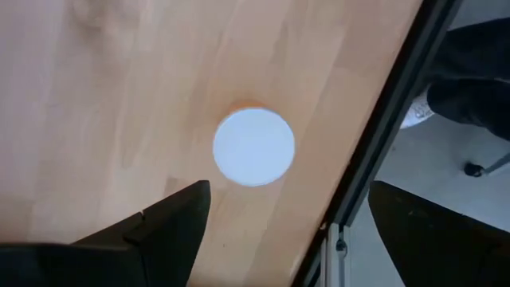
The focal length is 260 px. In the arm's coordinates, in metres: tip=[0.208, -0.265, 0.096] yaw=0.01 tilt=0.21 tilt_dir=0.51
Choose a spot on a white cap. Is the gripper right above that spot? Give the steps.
White cap: pixel (253, 138)
Spot straight below the gripper: (264, 164)
Gap right in the picture ≈ -0.005 m
Gap up in the picture ≈ 0.015 m
Picture right, in the arm's axes = (cos(yaw), sin(yaw)) = (cos(0.01), sin(0.01)) = (1.000, 0.010)
Picture up, in the arm's axes = (-sin(yaw), cos(yaw)) = (-0.010, 1.000)
Move = gap right × picture right + gap up × picture up = -0.005 × (1.000, 0.010) + 0.015 × (-0.010, 1.000) = (-0.005, 0.015) m
New position = tip + move = (0.208, -0.265) + (-0.005, 0.015) = (0.203, -0.250) m
Distance to move = √((-0.005)² + 0.015²) = 0.016 m
Lined up (within 0.02 m)? 0.016 < 0.02, so yes
